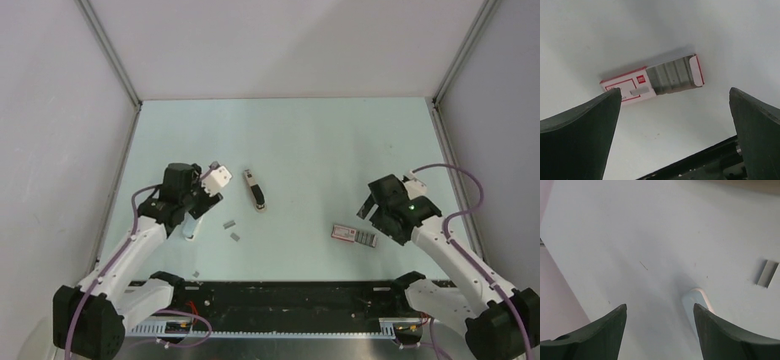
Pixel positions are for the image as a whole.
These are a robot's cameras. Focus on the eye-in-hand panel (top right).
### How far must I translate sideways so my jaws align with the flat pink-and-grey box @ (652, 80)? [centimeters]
I'd say 2.4cm to the left.

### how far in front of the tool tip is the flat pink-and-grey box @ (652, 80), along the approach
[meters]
The flat pink-and-grey box @ (652, 80) is 0.055m ahead.

